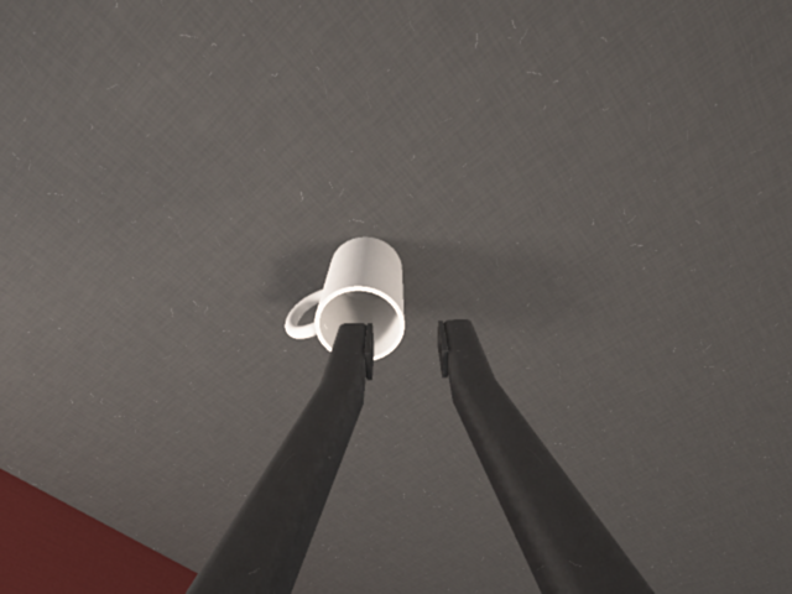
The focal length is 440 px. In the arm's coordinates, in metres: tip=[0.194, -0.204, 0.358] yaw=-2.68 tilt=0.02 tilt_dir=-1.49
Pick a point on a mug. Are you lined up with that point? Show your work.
Mug: pixel (357, 274)
Where the gripper would land: (397, 153)
Offset right in the image ≈ -0.034 m
Offset up in the image ≈ -0.071 m
Image right, in the arm's axes = (cos(yaw), sin(yaw)) = (cos(-2.68), sin(-2.68)) = (-0.895, -0.445)
Image up, in the arm's axes = (-sin(yaw), cos(yaw)) = (0.445, -0.895)
Move = offset right × image right + offset up × image up = -0.034 × (-0.895, -0.445) + (-0.071) × (0.445, -0.895) = (-0.001, 0.079) m
Target = tip + move = (0.194, -0.204) + (-0.001, 0.079) = (0.193, -0.125) m
Distance to move = √((-0.001)² + 0.079²) = 0.079 m
Lined up (within 0.02 m)? 0.079 ≥ 0.02, so no
